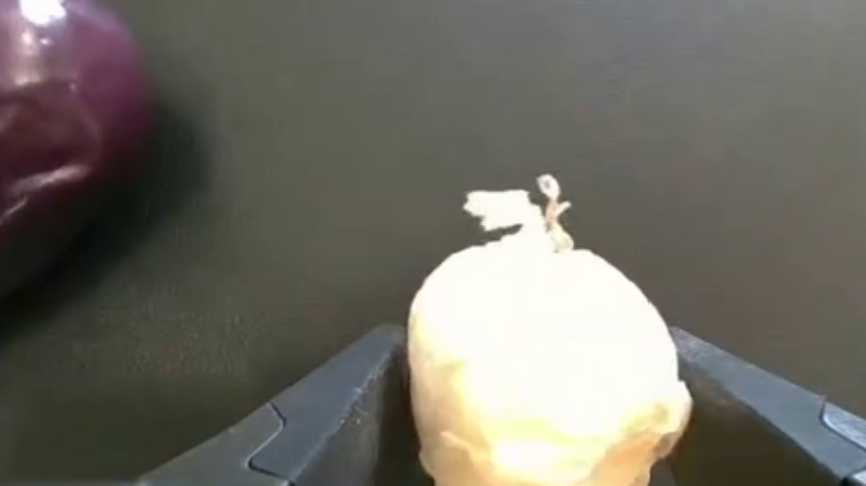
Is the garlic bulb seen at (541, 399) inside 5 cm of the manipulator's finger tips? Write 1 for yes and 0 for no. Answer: 1
